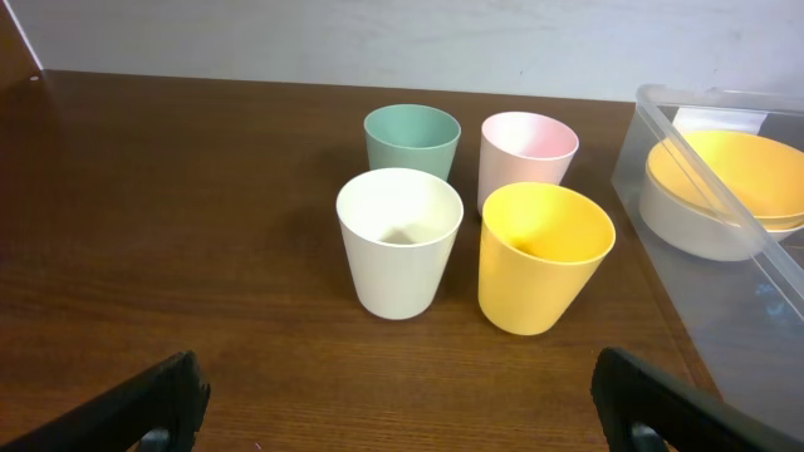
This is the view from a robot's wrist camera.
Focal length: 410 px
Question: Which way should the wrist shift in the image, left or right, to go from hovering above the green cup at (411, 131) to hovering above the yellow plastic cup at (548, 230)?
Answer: Right

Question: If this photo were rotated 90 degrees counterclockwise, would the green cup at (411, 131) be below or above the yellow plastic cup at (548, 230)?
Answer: Below

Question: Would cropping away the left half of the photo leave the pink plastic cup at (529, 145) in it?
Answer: Yes

